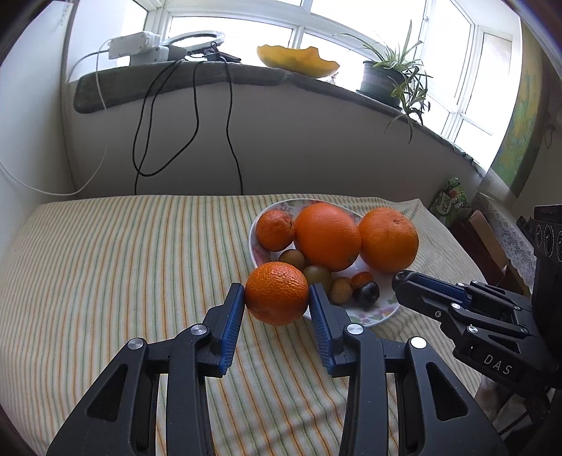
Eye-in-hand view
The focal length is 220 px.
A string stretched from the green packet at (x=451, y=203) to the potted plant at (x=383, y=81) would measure 21.3 inches.
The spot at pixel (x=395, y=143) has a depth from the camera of 19.4 inches.
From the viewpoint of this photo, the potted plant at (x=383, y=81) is 16.2 inches away.
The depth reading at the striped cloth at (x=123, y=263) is 7.2 inches.
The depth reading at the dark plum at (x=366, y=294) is 7.0 inches.
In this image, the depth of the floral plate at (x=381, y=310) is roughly 6.9 inches.
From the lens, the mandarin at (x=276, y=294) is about 4.2 inches away.
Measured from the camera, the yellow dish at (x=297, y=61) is 12.6 inches away.
